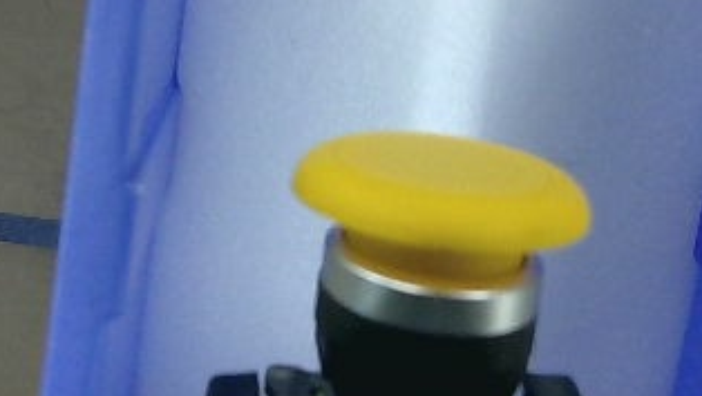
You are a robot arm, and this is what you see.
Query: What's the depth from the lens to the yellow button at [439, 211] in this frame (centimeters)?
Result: Estimated at 13.7 centimeters.
